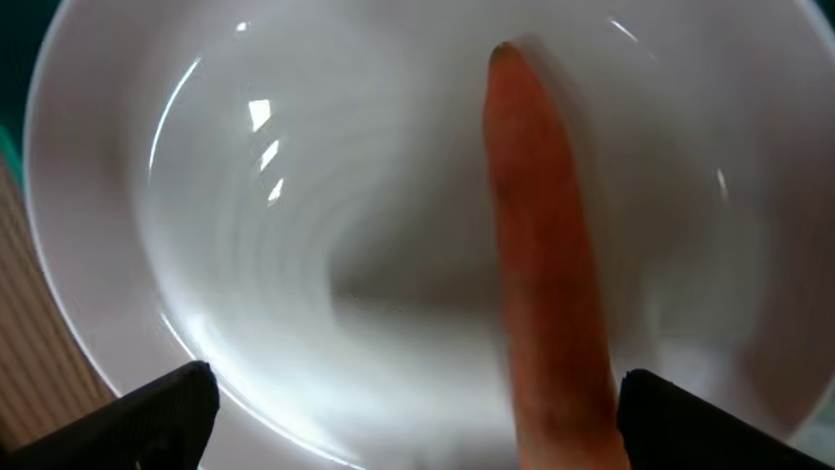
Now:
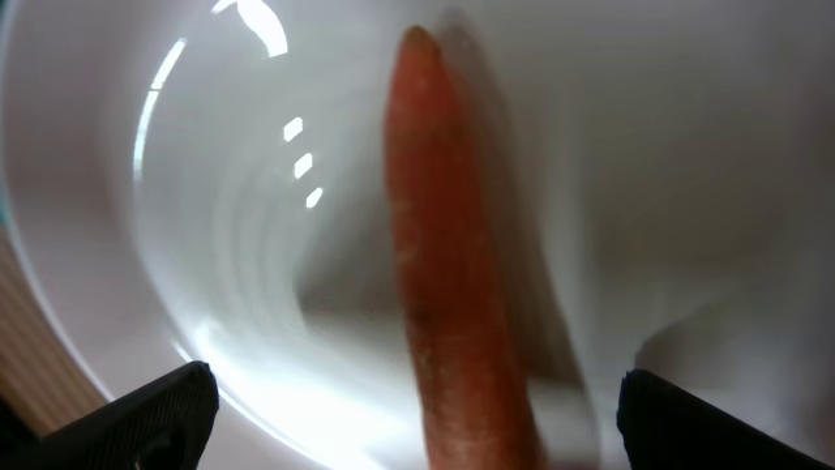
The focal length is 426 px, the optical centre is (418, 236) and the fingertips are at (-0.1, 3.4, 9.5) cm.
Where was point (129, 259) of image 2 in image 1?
[133, 242]
